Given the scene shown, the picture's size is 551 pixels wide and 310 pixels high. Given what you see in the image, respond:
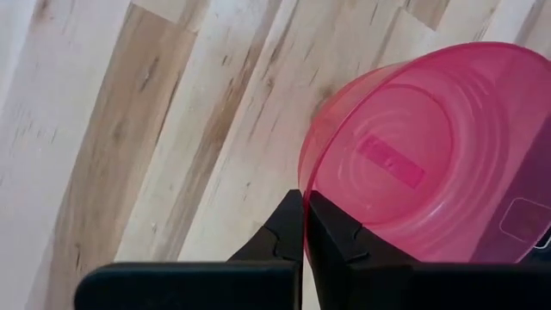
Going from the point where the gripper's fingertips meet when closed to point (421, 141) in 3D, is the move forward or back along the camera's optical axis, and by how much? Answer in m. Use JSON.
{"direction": "forward", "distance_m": 0.032}

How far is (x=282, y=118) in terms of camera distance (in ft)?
0.721

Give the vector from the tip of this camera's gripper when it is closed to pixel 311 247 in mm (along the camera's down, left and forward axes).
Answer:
(9, 0, -23)

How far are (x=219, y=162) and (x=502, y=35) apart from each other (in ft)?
0.943

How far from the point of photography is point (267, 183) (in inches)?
9.03

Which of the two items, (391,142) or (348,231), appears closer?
(348,231)

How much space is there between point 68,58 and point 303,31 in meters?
0.157

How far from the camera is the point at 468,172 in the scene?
5.64 inches

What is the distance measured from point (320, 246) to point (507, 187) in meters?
0.117

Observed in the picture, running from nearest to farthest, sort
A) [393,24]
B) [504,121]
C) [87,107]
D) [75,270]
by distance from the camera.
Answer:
[504,121]
[87,107]
[75,270]
[393,24]

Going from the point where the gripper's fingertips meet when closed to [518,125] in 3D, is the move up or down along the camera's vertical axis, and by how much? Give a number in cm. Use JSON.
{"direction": "up", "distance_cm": 3.4}

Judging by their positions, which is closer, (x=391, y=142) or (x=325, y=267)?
(x=325, y=267)

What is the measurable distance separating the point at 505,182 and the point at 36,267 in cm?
29.5

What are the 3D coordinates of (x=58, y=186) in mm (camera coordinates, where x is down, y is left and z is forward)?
(19, 148, 186)

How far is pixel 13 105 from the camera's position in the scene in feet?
0.553

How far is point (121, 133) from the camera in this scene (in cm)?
18.9

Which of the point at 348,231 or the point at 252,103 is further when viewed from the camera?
the point at 252,103

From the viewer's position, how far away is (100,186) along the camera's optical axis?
19.4 cm

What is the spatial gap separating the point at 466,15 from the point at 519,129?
174mm

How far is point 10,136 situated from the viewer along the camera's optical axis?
17.2 cm

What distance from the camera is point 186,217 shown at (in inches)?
8.53

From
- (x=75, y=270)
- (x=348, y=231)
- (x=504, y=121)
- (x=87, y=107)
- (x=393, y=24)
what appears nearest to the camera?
(x=348, y=231)

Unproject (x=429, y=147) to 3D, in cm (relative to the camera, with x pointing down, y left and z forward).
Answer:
(-0.5, -7.8, 14.3)

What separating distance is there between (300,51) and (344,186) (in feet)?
0.396

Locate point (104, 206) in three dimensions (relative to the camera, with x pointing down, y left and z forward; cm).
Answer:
(3.4, 12.3, 19.7)

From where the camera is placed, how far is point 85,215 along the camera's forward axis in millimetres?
195

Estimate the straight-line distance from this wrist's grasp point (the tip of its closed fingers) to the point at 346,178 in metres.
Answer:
0.039
